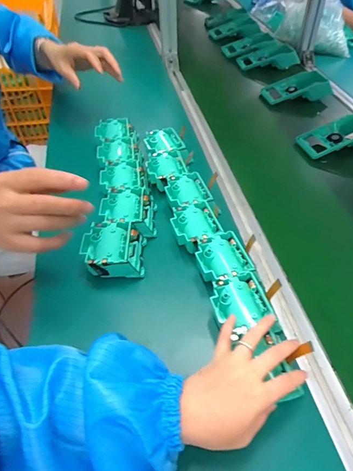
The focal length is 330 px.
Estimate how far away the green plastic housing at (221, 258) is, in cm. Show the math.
Edges: (196, 260), (251, 260)
Actual span ~ 7.7 cm
Span in the image = 251 - 196 = 55 px
Depth = focal length * actual span / span in the image = 330 * 7.7 / 55 = 46.2 cm
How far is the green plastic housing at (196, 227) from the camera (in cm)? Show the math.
Edges: (176, 239), (215, 214)
Actual span ~ 7.0 cm
Span in the image = sqrt((215 - 176)**2 + (239 - 214)**2) = 46 px
Depth = focal length * actual span / span in the image = 330 * 7.0 / 46 = 50.2 cm
